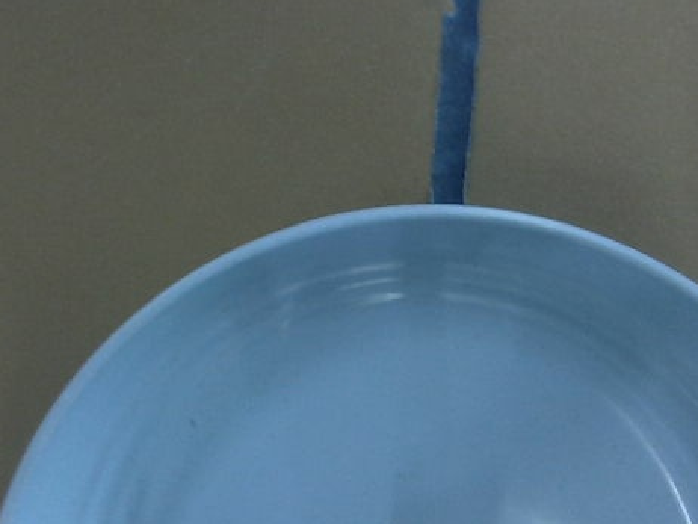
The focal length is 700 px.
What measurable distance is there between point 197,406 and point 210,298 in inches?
1.20

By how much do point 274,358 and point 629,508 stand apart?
93mm

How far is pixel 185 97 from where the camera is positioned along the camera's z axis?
0.178 m

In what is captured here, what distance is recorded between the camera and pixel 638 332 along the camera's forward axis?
0.535 ft

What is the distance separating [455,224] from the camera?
0.153 meters

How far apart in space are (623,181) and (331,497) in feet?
0.350

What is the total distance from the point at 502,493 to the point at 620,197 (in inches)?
3.10

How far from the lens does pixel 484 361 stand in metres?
0.172

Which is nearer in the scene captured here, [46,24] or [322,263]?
[322,263]

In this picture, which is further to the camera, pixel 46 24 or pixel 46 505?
pixel 46 24

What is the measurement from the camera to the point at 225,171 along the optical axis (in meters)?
0.178

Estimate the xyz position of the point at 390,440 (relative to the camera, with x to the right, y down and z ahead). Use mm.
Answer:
(10, 44, 174)

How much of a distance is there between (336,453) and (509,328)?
53mm

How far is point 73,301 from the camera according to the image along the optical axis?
0.179 metres

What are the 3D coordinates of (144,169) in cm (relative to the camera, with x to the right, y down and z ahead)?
(-5.3, -2.4, 17.8)

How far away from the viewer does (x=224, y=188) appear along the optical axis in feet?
0.583

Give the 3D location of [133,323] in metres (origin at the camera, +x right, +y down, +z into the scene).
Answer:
(-0.048, 0.014, 0.153)

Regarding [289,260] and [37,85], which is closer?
[289,260]

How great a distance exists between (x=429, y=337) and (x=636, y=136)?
0.072 metres

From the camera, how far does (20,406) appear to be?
7.07 inches

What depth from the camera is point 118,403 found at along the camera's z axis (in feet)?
0.522
